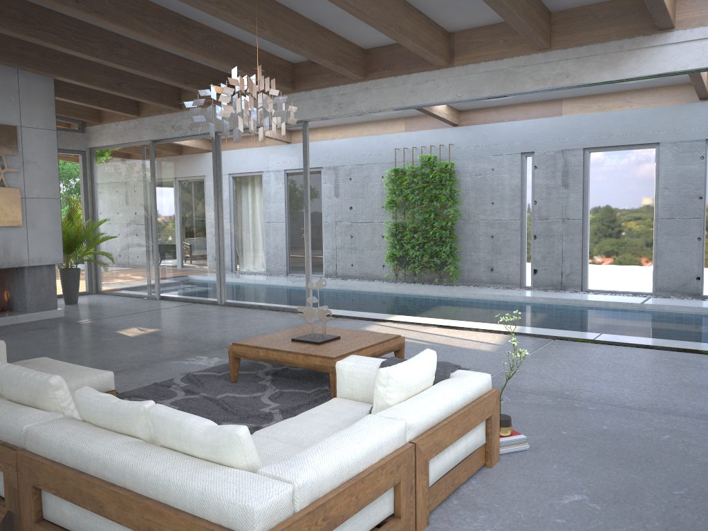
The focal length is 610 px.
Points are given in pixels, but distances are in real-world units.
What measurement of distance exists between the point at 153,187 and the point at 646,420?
8689 mm

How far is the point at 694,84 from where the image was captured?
345 inches

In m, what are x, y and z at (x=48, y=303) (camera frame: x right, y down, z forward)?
(-4.43, 0.56, 8.88)

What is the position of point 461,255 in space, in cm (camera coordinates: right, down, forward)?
(209, -20, 1193)

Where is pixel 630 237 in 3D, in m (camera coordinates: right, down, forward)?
(4.62, -0.47, 10.26)

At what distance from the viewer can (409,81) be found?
749cm

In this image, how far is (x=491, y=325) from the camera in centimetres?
771

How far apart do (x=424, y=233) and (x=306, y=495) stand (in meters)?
10.3

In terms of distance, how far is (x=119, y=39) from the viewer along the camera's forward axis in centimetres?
755

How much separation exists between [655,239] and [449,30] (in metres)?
5.32

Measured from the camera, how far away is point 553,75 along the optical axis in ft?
21.5

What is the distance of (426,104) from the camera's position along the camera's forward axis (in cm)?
744

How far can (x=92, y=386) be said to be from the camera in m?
4.38

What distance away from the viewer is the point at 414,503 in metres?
2.64

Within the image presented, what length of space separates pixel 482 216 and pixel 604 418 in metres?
7.76

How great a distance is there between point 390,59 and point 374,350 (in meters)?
4.20

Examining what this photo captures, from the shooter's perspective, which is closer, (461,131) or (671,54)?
(671,54)

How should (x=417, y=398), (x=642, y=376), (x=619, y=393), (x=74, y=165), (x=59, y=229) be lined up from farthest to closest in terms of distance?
1. (x=74, y=165)
2. (x=59, y=229)
3. (x=642, y=376)
4. (x=619, y=393)
5. (x=417, y=398)

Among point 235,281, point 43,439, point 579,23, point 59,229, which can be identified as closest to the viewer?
point 43,439

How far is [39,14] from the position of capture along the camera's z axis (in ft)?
22.1

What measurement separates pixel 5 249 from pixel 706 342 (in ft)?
28.8

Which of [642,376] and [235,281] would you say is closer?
[642,376]
